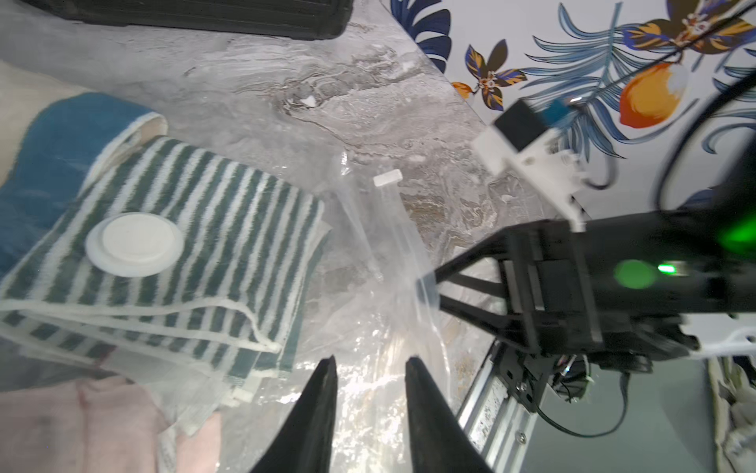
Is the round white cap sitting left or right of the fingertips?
Left
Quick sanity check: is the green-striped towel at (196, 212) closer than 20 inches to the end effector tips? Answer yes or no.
Yes
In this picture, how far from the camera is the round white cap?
7.5 inches
